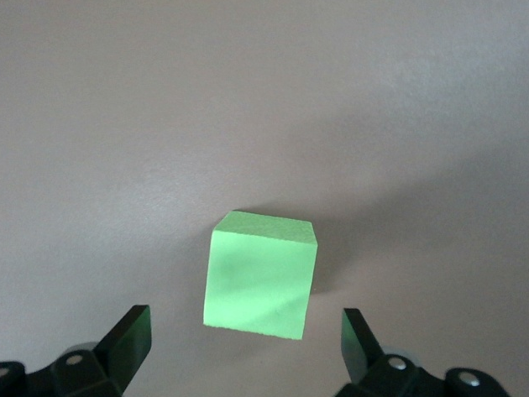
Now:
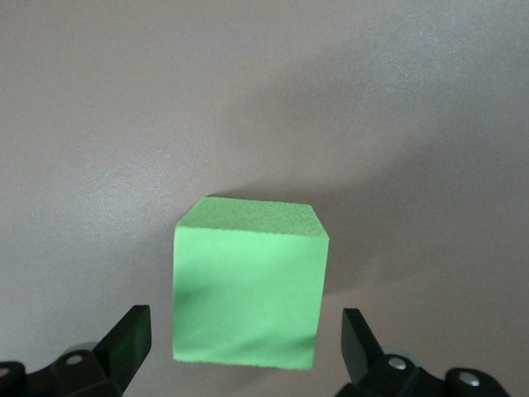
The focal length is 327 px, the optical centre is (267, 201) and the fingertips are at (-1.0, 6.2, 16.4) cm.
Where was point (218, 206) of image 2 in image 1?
[242, 218]
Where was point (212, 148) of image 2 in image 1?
[240, 174]
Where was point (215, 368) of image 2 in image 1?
[232, 334]
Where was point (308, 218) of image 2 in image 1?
[306, 231]
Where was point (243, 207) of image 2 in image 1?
[259, 220]
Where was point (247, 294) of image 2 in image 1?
[259, 281]
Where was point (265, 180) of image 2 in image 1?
[278, 201]
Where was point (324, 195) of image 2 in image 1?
[323, 215]
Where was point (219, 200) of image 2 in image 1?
[242, 214]
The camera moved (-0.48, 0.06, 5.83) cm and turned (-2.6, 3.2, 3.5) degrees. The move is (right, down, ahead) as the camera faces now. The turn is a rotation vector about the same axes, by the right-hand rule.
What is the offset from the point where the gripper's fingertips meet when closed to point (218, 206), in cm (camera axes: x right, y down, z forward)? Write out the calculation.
Match in image 1: (242, 218)
Lens distortion: small
Corrected for the turn = (242, 218) rotated by (2.6, -3.2, -3.5) degrees = (224, 205)
Parallax in x = 224 - 218 = 6 px, too small to triangulate
Estimated depth ≈ 16.2 cm
Right of the camera = (x - centre x) · depth / focal length = (218 - 267) · 16.2 / 327 = -2.4 cm
Down from the camera = (y - centre y) · depth / focal length = (206 - 201) · 16.2 / 327 = 0.2 cm
From the fingertips = (right, down, depth) - fingertips = (-2.4, 0.2, 16.2) - (-1.0, 6.2, 16.4) = (-1.4, -6.0, -0.2) cm
Between the fingers? no
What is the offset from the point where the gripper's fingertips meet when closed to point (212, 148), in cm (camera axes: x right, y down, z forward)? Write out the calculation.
Match in image 1: (240, 174)
Lens distortion: small, but the point shifts too little to triangulate reliably
Estimated depth ≈ 17.9 cm
Right of the camera = (x - centre x) · depth / focal length = (212 - 267) · 17.9 / 327 = -3.0 cm
Down from the camera = (y - centre y) · depth / focal length = (148 - 201) · 17.9 / 327 = -2.9 cm
From the fingertips = (right, down, depth) - fingertips = (-3.0, -2.9, 17.9) - (-1.0, 6.2, 16.4) = (-2.0, -9.1, 1.5) cm
Between the fingers? no
